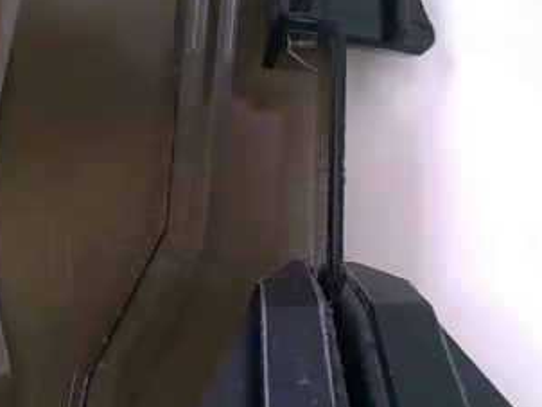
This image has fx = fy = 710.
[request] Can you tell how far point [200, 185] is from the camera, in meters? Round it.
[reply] 0.11 m
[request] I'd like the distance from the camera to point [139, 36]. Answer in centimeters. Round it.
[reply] 13 cm
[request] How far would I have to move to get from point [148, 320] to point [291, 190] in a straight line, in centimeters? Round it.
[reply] 3 cm
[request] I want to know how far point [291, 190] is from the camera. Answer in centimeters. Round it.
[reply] 11 cm
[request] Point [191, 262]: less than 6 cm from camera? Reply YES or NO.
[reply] NO
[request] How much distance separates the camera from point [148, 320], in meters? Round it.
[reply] 0.10 m
